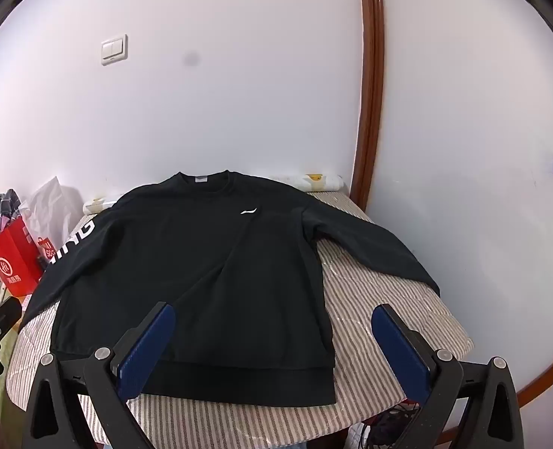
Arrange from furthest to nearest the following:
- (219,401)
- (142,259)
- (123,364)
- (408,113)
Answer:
1. (408,113)
2. (142,259)
3. (219,401)
4. (123,364)

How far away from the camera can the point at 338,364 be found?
9.98 inches

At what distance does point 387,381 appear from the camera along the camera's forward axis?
0.737 ft

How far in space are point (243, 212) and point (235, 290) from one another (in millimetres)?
272

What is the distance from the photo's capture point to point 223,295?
1.136ft

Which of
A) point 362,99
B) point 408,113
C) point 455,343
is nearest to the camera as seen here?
point 455,343

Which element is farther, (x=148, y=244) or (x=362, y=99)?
(x=362, y=99)

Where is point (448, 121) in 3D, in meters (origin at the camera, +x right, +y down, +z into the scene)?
(0.424, -0.262, 0.418)

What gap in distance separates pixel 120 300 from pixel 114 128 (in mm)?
520

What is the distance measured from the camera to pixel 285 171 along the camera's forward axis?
28.85 inches

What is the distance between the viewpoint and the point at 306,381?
0.233m

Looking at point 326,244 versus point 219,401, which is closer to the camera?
point 219,401

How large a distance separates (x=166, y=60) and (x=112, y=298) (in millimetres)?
618

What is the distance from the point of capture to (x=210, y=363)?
0.822ft

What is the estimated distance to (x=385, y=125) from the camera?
65.8 cm

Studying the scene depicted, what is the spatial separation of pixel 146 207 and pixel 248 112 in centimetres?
39.9

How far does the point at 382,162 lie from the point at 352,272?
0.473 metres

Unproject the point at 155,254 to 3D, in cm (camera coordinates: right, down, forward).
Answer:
(-25.5, 6.0, 44.1)

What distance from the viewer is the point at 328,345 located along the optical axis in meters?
0.266

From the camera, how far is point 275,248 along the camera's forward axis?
45.2cm

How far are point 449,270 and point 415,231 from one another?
0.159 meters

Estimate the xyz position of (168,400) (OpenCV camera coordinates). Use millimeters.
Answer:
(-130, 211, 199)

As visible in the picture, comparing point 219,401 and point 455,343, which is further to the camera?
point 455,343
